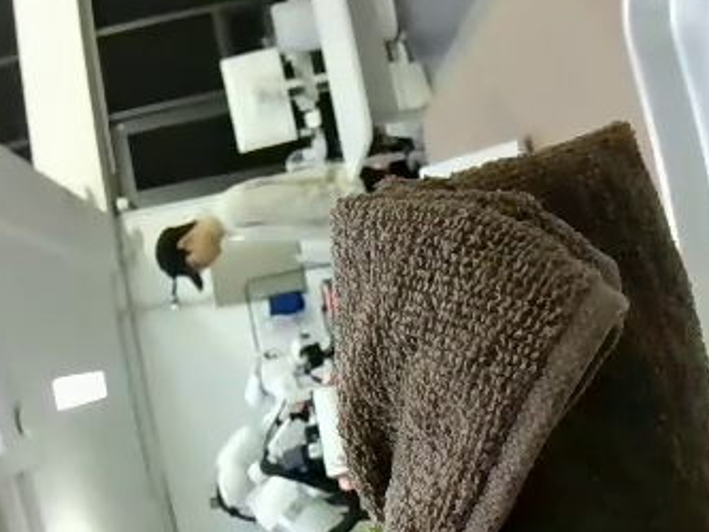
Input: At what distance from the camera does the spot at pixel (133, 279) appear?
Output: approximately 5537 mm
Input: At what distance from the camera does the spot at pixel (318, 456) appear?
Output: approximately 1025 mm
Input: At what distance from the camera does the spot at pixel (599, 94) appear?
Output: approximately 541 mm
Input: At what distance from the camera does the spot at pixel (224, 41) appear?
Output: approximately 5890 mm
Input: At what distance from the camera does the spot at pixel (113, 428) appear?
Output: approximately 4867 mm
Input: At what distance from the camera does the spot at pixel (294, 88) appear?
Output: approximately 5243 mm
